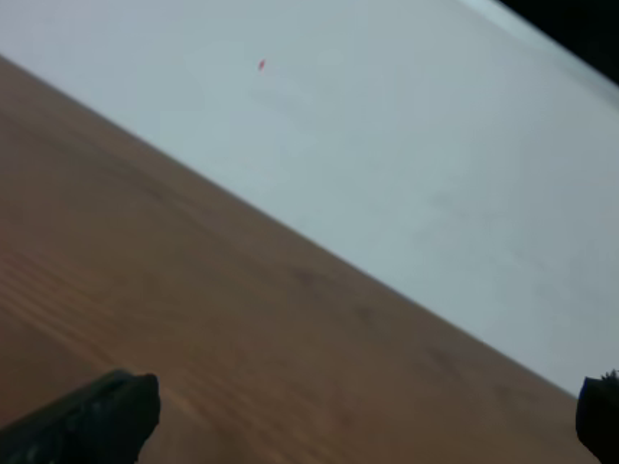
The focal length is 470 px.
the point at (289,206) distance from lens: 636 millimeters
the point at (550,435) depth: 528 millimeters
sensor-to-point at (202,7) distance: 585 millimeters
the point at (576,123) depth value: 543 millimeters
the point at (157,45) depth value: 608 millimeters
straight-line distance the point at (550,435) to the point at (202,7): 666 millimeters
